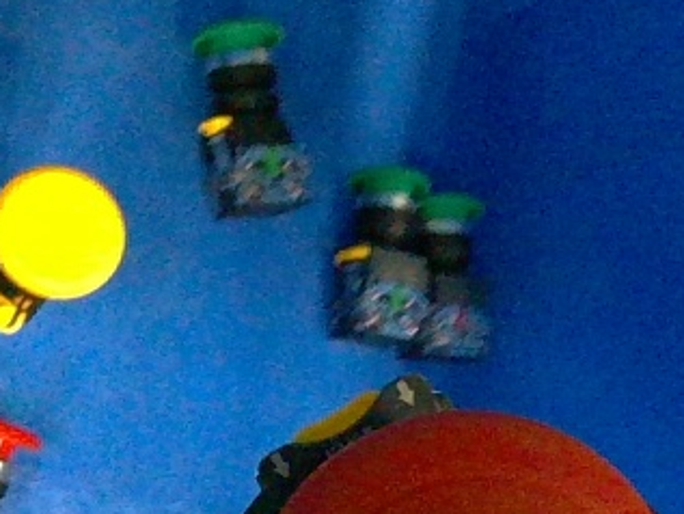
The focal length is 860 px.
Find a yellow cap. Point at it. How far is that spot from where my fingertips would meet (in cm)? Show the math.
Where the fingertips would meet: at (438, 508), depth ≈ 10.2 cm
Yellow cap: at (55, 230), depth ≈ 22.8 cm
Ahead = object depth − fingertip depth = 22.8 − 10.2 = 12.6 cm
Right of the fingertips ≈ -9.1 cm
Down from the fingertips ≈ -4.7 cm
Total distance = √(ahead² + right² + down²) = √(12.6² + (-9.1)² + (-4.7)²) = 16.2 cm
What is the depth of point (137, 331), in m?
0.315
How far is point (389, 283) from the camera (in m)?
0.356
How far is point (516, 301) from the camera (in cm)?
38.2
